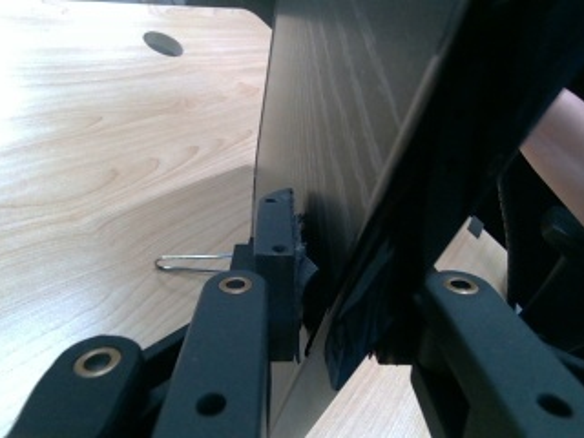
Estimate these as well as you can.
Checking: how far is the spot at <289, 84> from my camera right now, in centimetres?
Somewhere near 19.2 centimetres.
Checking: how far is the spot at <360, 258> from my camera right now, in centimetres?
Somewhere near 7.1 centimetres.
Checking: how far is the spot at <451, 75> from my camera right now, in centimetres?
Somewhere near 4.9 centimetres.
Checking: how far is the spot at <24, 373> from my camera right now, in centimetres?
Somewhere near 21.0 centimetres.
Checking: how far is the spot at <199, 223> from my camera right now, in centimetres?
Somewhere near 33.5 centimetres.
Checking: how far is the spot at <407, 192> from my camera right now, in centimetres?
Somewhere near 6.1 centimetres.
